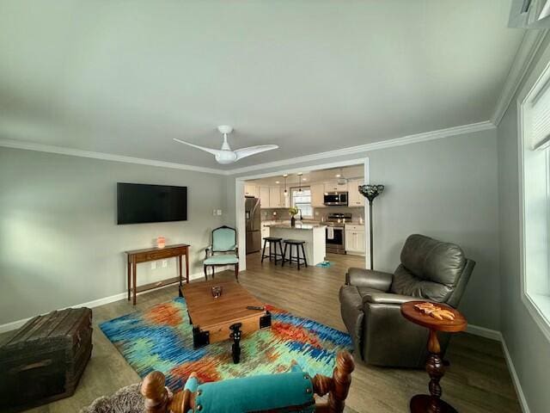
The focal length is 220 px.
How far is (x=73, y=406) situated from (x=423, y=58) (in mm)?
3525

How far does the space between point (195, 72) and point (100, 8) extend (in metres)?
0.55

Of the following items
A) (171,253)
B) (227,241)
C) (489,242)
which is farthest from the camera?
(227,241)

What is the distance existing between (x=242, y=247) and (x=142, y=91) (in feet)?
13.5

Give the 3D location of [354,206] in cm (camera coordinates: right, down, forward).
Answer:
(256, -1, 715)

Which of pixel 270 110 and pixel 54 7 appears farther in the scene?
pixel 270 110

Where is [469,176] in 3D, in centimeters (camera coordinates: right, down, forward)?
(228, -35, 261)

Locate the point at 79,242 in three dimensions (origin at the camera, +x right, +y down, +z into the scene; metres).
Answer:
(-2.99, 0.55, 3.40)

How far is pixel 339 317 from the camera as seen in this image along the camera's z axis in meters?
2.97

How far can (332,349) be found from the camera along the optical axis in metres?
2.27

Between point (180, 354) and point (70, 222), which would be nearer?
point (180, 354)

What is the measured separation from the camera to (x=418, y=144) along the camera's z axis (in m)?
2.95

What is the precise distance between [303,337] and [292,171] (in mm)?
2796

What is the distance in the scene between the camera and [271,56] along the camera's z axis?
4.47 ft

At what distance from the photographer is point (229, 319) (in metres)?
2.12

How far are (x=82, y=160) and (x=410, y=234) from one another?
4.94 metres

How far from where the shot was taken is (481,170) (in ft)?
8.35

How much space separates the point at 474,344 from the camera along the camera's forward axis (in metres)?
2.39

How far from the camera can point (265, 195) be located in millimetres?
8555

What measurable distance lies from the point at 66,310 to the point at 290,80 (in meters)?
3.07

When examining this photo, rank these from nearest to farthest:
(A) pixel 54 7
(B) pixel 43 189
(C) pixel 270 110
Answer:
(A) pixel 54 7 → (C) pixel 270 110 → (B) pixel 43 189

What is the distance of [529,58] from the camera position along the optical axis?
1.35 meters

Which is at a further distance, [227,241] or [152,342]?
[227,241]
